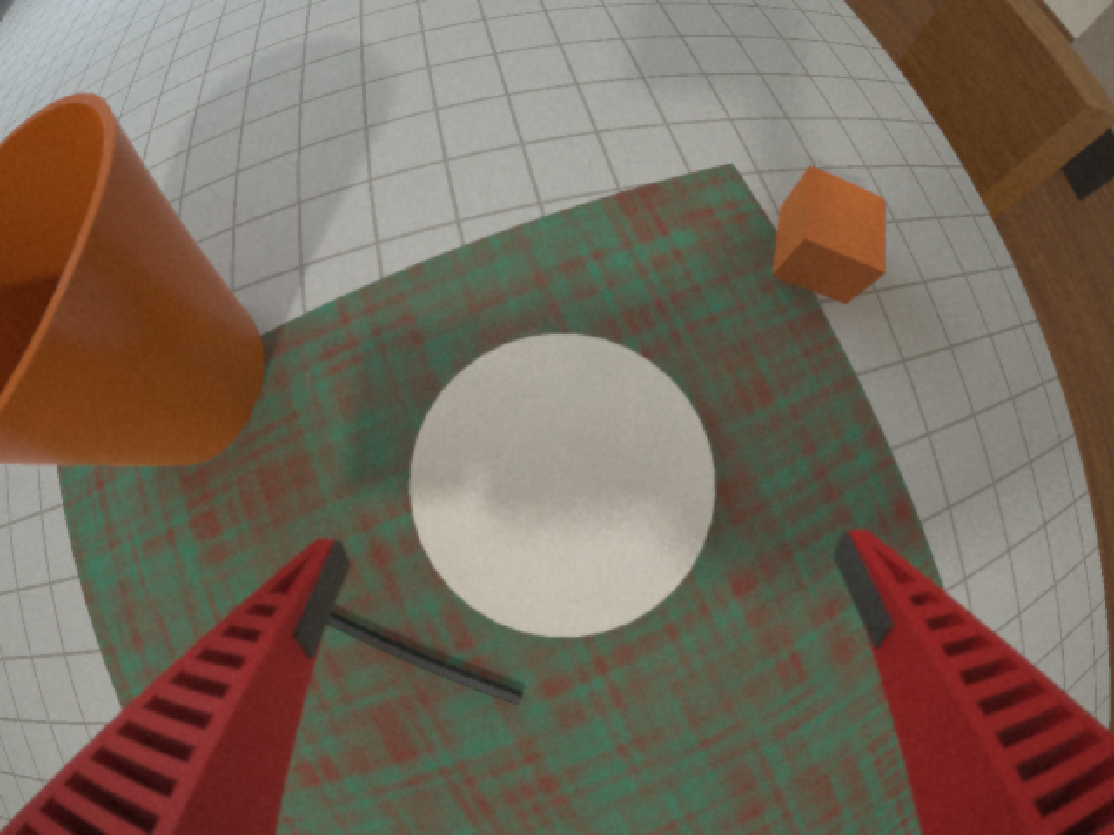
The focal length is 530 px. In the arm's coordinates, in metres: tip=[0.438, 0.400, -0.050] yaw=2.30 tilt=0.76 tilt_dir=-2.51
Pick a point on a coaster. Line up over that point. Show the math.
Coaster: pixel (563, 486)
Where the gripper would land if lowered vertically: (575, 548)
Gap right in the image ≈ -0.003 m
Gap up in the image ≈ 0.018 m
Image right, in the arm's axes = (cos(yaw), sin(yaw)) = (cos(2.30), sin(2.30)) = (-0.666, 0.746)
Image up, in the arm's axes = (-sin(yaw), cos(yaw)) = (-0.746, -0.666)
Move = gap right × image right + gap up × image up = -0.003 × (-0.666, 0.746) + 0.018 × (-0.746, -0.666) = (-0.011, -0.014) m
Goal = tip + move = (0.438, 0.400) + (-0.011, -0.014) = (0.427, 0.386) m
Distance to move = √((-0.011)² + (-0.014)²) = 0.018 m
Lined up before moving (within 0.02 m)? 0.018 < 0.02, so yes
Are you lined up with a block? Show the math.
Block: pixel (831, 237)
Where the gripper would land if lowered vertically: (575, 548)
Gap right in the image ≈ 0.081 m
Gap up in the image ≈ 0.092 m
Image right, in the arm's axes = (cos(yaw), sin(yaw)) = (cos(2.30), sin(2.30)) = (-0.666, 0.746)
Image up, in the arm's axes = (-sin(yaw), cos(yaw)) = (-0.746, -0.666)
Move = gap right × image right + gap up × image up = 0.081 × (-0.666, 0.746) + 0.092 × (-0.746, -0.666) = (-0.123, -0.001) m
Goal = tip + move = (0.438, 0.400) + (-0.123, -0.001) = (0.315, 0.399) m
Distance to move = √((-0.123)² + (-0.001)²) = 0.123 m
Lined up (within 0.02 m)? 0.123 ≥ 0.02, so no
